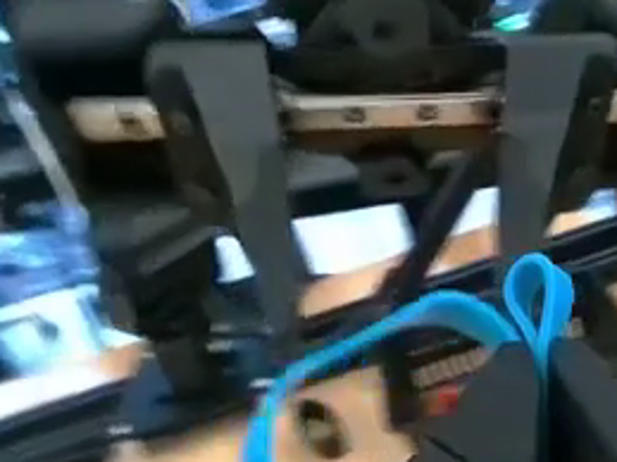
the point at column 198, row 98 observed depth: 19 cm
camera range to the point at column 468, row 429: 7 cm
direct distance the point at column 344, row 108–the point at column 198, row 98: 4 cm
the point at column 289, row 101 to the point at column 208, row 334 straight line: 40 cm
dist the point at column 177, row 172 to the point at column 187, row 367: 39 cm
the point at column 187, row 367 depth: 59 cm
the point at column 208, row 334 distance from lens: 60 cm
